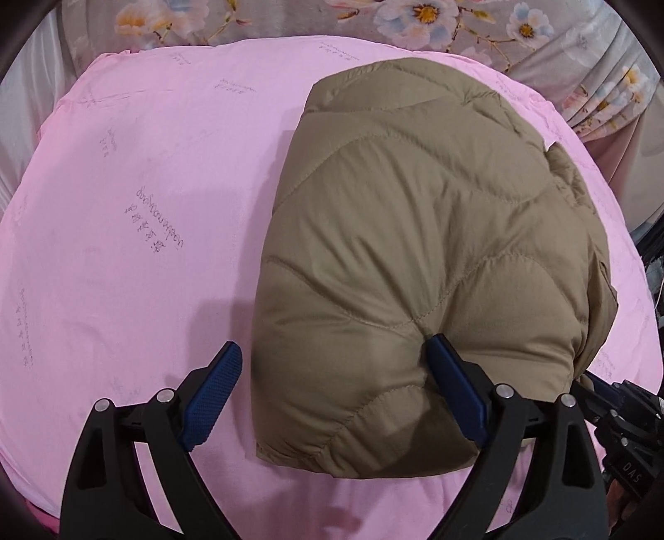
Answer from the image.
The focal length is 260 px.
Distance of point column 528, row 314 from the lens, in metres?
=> 0.088m
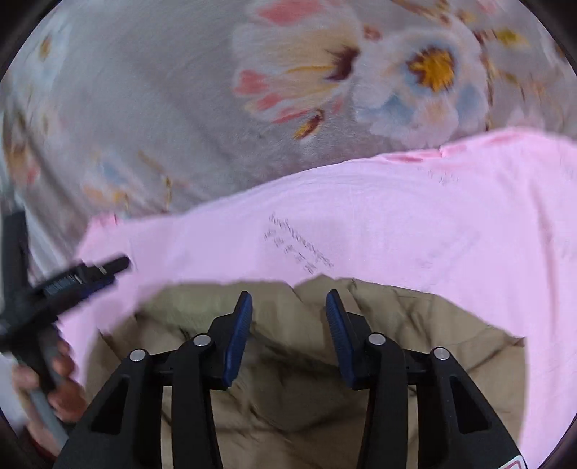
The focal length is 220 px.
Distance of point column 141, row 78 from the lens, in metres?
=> 0.199m
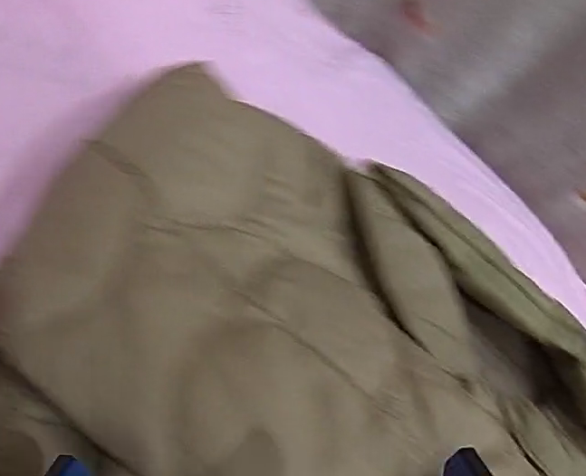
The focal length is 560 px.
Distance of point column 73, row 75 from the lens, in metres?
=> 0.256m
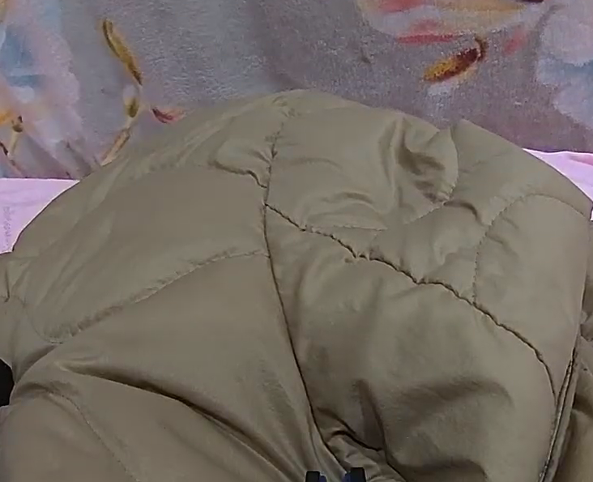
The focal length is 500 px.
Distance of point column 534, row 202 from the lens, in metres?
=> 0.147m
